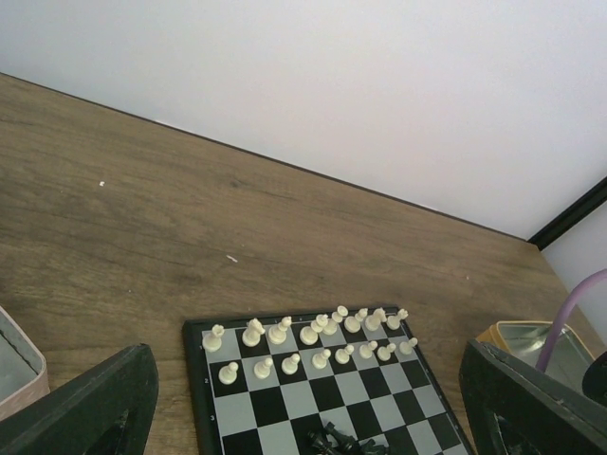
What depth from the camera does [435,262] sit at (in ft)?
2.107

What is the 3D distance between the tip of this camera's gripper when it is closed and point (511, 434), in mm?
47

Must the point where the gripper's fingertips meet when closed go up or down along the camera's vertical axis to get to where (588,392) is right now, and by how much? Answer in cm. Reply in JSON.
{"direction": "down", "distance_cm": 6.5}

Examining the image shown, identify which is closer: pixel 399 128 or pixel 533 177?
pixel 399 128

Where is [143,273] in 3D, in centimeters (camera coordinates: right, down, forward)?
(-17.3, 4.5, 39.0)

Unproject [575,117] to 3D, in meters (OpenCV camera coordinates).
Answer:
(0.498, -0.212, 0.683)

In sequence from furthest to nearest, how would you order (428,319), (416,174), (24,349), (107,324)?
(416,174) → (428,319) → (107,324) → (24,349)

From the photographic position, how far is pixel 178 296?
0.389 m

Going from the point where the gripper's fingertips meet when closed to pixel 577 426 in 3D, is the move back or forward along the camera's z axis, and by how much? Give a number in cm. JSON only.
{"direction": "back", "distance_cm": 4.0}

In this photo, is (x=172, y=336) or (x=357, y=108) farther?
(x=357, y=108)

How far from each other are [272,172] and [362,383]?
1.185 feet

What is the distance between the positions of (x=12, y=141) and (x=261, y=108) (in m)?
0.338

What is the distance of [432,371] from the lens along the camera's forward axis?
44.8 cm

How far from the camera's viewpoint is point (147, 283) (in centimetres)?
38.4

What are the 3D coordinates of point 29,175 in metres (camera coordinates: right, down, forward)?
(-0.312, -0.062, 0.413)

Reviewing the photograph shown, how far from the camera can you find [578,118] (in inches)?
26.98

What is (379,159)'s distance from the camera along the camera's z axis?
70.7 cm

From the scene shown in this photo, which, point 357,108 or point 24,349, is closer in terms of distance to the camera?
point 24,349

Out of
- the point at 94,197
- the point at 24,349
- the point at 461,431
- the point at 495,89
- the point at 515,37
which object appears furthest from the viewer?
the point at 495,89

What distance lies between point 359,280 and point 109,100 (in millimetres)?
474

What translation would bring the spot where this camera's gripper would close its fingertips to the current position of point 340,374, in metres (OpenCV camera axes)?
(0.035, 0.116, 0.293)

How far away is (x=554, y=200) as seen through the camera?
32.92 inches

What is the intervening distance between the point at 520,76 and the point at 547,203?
1.171 feet

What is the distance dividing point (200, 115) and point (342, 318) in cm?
41.0

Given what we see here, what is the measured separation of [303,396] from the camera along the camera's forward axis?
0.354 m

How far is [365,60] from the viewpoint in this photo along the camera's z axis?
57.0 cm

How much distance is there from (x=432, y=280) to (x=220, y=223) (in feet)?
1.149
